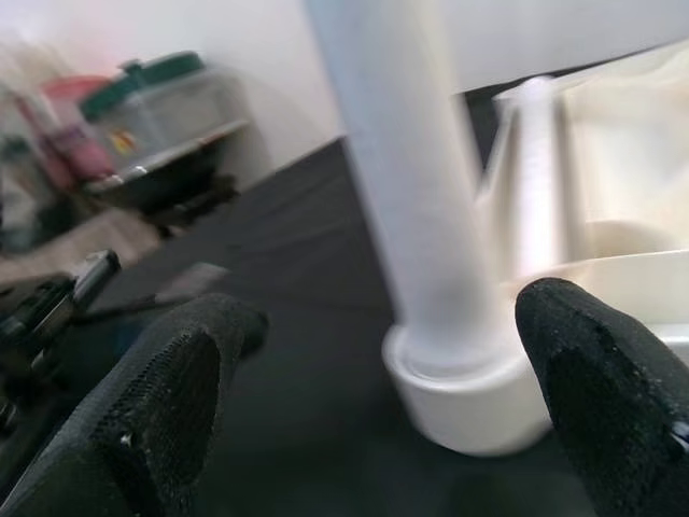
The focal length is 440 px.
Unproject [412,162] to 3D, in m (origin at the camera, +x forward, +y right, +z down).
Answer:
(0.132, 0.021, -0.028)

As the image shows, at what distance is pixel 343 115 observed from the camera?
0.443 ft

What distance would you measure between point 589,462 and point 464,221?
0.083 metres

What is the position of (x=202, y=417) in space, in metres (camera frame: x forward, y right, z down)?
(0.075, -0.025, 0.028)

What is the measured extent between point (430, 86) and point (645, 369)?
0.305ft

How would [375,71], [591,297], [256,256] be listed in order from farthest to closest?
[256,256] > [375,71] > [591,297]

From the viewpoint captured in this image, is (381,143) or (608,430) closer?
(608,430)

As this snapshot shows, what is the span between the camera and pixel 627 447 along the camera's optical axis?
6.4cm

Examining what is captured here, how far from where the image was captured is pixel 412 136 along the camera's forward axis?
0.129m

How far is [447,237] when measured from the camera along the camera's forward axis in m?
0.142

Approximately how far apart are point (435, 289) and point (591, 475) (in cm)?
8.1

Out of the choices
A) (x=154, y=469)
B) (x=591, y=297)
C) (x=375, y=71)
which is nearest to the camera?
(x=154, y=469)

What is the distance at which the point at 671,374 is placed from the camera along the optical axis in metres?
0.062

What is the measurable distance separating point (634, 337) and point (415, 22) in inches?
3.75

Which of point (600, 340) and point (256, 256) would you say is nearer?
point (600, 340)

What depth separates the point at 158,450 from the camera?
0.208ft

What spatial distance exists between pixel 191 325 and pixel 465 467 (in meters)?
0.158

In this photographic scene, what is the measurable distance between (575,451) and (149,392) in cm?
7.4

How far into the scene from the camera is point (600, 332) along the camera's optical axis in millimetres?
71

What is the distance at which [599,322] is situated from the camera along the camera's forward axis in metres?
0.073

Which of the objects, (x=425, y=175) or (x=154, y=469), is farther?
(x=425, y=175)

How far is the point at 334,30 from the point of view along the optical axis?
0.120 meters

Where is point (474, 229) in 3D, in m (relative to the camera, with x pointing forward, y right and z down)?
(0.145, 0.043, -0.008)
